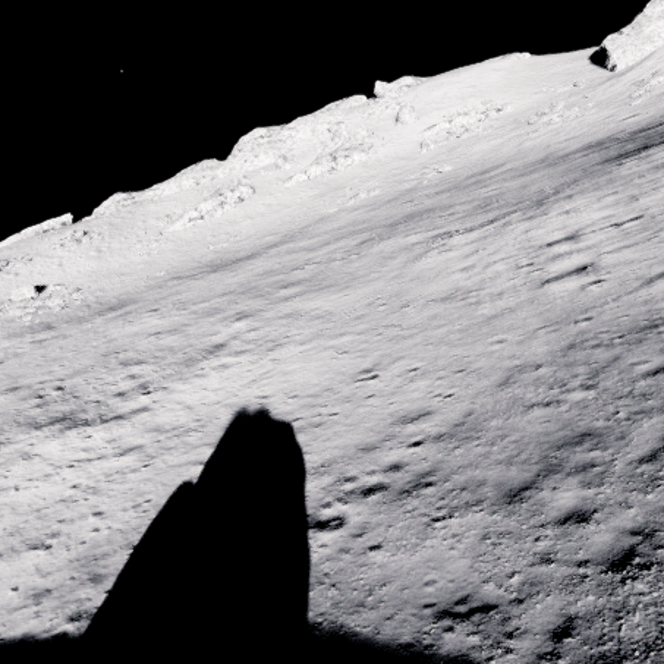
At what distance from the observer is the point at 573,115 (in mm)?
48702

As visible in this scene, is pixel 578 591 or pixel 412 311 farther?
pixel 412 311

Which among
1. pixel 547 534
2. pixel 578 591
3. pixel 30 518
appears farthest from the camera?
pixel 30 518

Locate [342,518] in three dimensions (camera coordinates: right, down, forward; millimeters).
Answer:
(177, 4099, 10742)

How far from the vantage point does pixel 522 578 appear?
7713 millimetres

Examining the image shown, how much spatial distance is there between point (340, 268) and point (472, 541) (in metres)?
20.4

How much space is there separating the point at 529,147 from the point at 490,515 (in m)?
45.0

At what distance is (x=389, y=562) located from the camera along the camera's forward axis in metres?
9.08

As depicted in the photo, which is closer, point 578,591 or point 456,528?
point 578,591

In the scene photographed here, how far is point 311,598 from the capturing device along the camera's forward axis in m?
8.99

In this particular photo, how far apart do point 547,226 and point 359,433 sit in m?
13.3

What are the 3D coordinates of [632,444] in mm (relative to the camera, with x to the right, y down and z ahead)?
(5315, 1980, 9131)

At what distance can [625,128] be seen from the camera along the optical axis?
38059 millimetres

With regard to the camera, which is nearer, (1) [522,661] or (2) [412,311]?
(1) [522,661]

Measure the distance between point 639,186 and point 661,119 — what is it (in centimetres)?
2127

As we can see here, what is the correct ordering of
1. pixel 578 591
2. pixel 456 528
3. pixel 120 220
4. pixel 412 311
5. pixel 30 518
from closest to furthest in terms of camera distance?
pixel 578 591 → pixel 456 528 → pixel 30 518 → pixel 412 311 → pixel 120 220

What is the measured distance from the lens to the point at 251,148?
71759 millimetres

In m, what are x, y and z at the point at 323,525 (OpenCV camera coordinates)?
(-0.25, 4.28, 10.75)

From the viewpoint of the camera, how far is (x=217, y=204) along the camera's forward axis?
186 feet

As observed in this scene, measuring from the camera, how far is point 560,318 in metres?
14.2

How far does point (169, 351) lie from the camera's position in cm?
2462

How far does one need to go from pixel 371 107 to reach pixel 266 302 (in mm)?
55856

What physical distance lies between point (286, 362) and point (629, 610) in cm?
1424
